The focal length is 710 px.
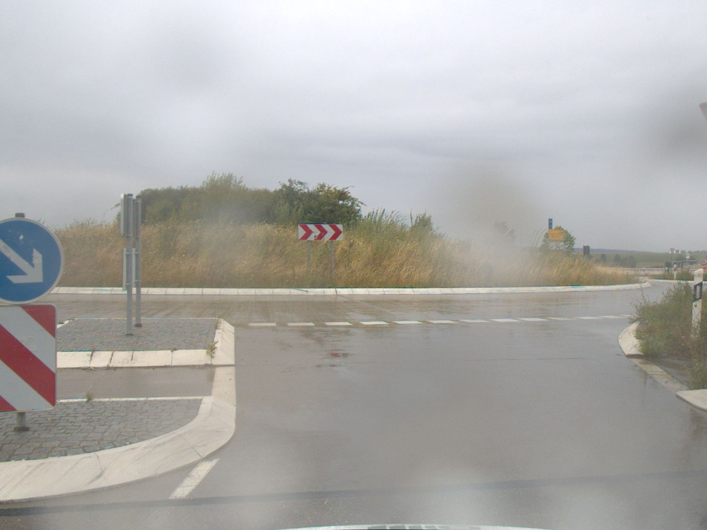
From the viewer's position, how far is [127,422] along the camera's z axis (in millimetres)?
5506

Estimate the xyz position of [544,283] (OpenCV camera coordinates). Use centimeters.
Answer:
(708, 67, 2615)

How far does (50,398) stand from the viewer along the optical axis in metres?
5.42

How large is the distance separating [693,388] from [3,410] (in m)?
7.00

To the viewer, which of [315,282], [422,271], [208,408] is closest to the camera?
[208,408]

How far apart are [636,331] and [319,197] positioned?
3020 centimetres

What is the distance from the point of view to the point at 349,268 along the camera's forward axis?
23929mm

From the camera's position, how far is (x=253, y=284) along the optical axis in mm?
22236

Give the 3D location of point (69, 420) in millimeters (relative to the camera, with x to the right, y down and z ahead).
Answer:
(-2096, 1097, 5380)

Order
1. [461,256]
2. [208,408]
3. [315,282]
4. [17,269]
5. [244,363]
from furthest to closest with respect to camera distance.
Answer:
[461,256] → [315,282] → [244,363] → [208,408] → [17,269]

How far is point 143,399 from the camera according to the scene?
665cm

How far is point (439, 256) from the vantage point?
90.8 feet

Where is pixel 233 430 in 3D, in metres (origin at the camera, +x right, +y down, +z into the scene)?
(-0.99, 1.30, 5.95)

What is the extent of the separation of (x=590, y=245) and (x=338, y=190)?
49.7 feet

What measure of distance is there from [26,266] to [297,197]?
1426 inches

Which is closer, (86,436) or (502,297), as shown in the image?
(86,436)

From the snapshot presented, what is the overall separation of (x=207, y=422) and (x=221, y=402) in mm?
861

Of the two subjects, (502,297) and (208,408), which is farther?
(502,297)

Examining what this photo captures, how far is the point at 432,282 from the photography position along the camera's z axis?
78.3ft

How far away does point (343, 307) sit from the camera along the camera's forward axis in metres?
24.4

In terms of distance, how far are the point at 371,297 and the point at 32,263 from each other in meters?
16.5

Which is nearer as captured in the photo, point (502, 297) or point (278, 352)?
point (278, 352)

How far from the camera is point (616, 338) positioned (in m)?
12.0
